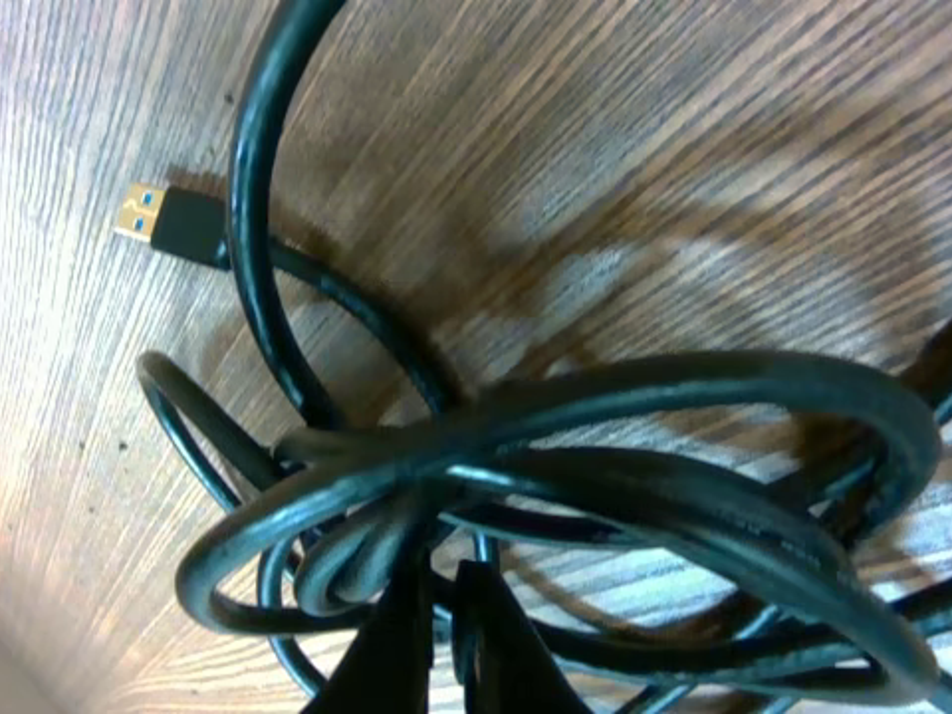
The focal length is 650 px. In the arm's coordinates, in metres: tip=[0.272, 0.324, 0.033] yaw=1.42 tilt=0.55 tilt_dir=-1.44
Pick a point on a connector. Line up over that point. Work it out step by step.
Connector: pixel (171, 219)
Spot straight below the gripper: (560, 432)
Gap right in the picture ≈ -0.091 m
Gap up in the picture ≈ 0.029 m
Picture right, in the arm's axes = (cos(yaw), sin(yaw)) = (cos(1.42), sin(1.42)) = (0.150, 0.989)
Picture up, in the arm's axes = (-sin(yaw), cos(yaw)) = (-0.989, 0.150)
Move = gap right * picture right + gap up * picture up = -0.091 * (0.150, 0.989) + 0.029 * (-0.989, 0.150) = (-0.042, -0.086) m
Goal = tip + move = (0.272, 0.324) + (-0.042, -0.086) = (0.230, 0.238) m
Distance to move = sqrt((-0.042)^2 + (-0.086)^2) = 0.096 m
Lined up before the move (within 0.02 m)? 0.096 >= 0.02, so no
